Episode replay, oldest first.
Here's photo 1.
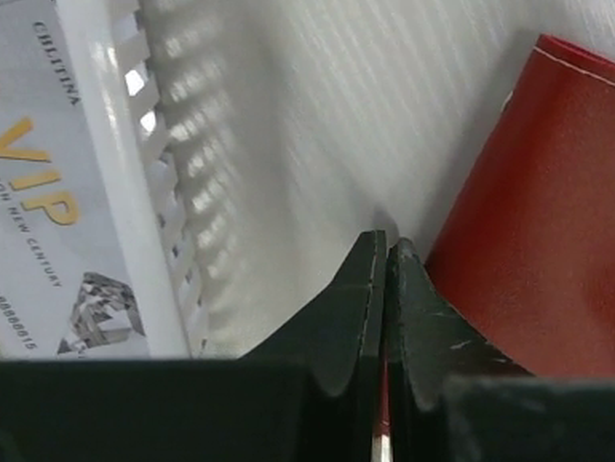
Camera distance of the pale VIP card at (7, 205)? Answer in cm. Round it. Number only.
15
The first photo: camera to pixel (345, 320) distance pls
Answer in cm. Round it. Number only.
9
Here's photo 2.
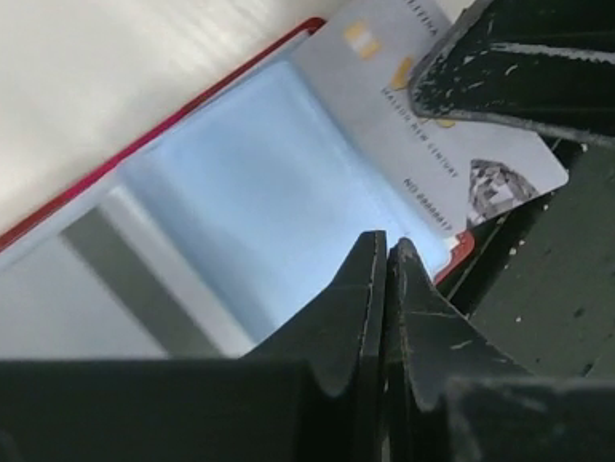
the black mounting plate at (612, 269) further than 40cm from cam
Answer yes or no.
no
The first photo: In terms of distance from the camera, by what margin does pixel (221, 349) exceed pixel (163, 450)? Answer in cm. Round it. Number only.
14
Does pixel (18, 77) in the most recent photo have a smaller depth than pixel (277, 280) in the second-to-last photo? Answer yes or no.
no
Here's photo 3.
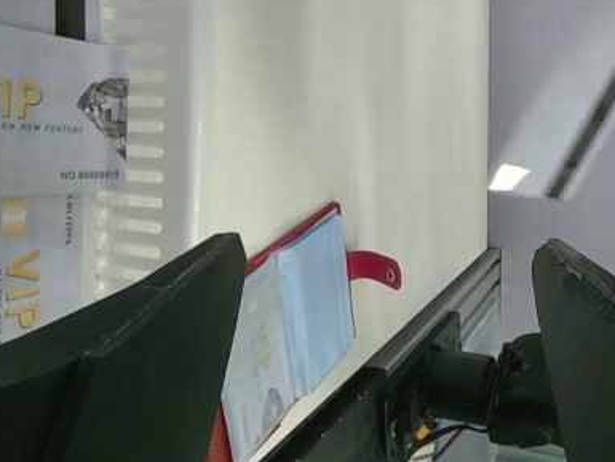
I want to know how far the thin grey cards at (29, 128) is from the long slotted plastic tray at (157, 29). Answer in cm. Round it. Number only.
6
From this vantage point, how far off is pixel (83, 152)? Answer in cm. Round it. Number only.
24
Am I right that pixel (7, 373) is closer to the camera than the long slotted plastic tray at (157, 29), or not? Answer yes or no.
yes
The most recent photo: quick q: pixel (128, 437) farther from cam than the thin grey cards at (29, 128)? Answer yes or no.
no
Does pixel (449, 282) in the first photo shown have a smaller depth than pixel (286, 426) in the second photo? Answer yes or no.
no
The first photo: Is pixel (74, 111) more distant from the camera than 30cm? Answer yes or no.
no
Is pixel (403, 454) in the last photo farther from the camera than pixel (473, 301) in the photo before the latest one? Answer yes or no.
yes
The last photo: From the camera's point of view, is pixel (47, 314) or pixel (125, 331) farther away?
pixel (47, 314)
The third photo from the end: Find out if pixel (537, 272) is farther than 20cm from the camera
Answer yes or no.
no
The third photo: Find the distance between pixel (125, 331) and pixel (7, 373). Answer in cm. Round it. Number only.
2
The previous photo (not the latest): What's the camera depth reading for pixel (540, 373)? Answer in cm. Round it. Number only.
25
